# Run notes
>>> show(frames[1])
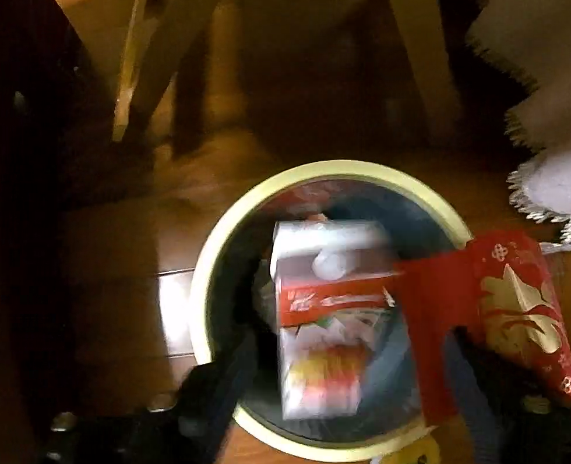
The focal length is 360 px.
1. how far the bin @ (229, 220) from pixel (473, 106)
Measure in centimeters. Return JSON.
{"answer_cm": 51.1}
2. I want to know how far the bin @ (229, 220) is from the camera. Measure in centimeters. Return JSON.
{"answer_cm": 25.8}
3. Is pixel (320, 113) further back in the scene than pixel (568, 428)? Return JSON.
{"answer": true}
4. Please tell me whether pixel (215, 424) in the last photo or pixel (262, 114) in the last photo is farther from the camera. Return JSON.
{"answer": "pixel (262, 114) in the last photo"}
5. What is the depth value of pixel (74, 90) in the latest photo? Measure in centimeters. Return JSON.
{"answer_cm": 52.6}
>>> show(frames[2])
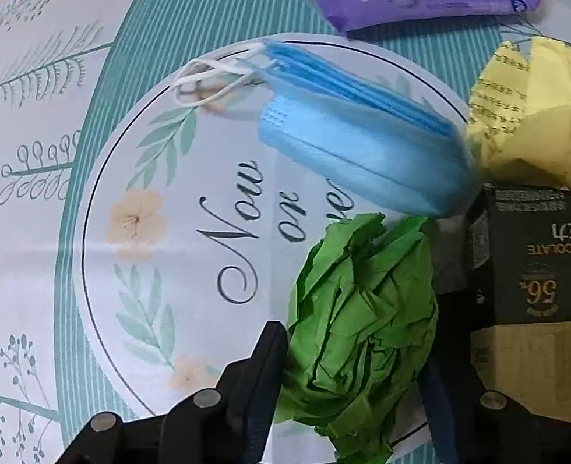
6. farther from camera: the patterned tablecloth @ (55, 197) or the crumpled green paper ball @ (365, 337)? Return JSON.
{"answer": "patterned tablecloth"}
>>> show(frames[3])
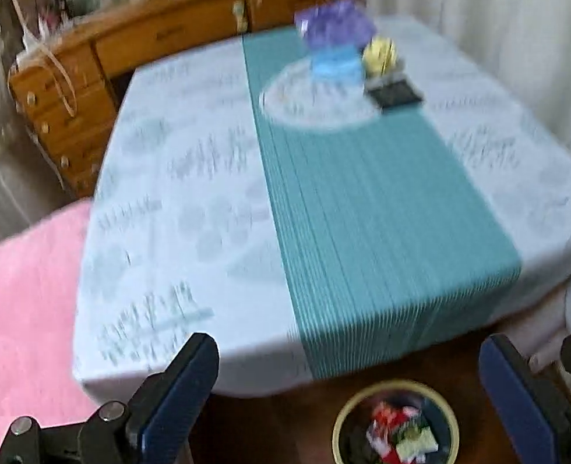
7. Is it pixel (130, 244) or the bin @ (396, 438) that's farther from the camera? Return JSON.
{"answer": "bin @ (396, 438)"}
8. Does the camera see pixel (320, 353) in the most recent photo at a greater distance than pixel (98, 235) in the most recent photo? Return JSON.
{"answer": false}
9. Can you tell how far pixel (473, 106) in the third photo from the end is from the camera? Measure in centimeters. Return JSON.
{"answer_cm": 54.4}
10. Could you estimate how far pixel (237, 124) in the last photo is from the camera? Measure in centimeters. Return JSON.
{"answer_cm": 49.9}
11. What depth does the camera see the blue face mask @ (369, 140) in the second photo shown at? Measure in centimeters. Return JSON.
{"answer_cm": 11.1}
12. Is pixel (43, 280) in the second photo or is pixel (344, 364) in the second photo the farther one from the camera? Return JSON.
{"answer": "pixel (43, 280) in the second photo"}
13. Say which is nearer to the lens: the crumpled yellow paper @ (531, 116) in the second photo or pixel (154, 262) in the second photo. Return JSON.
{"answer": "crumpled yellow paper @ (531, 116) in the second photo"}
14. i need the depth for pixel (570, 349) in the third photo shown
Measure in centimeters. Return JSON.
{"answer_cm": 11.0}
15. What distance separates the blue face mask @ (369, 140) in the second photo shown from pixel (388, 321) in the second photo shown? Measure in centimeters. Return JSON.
{"answer_cm": 5.7}
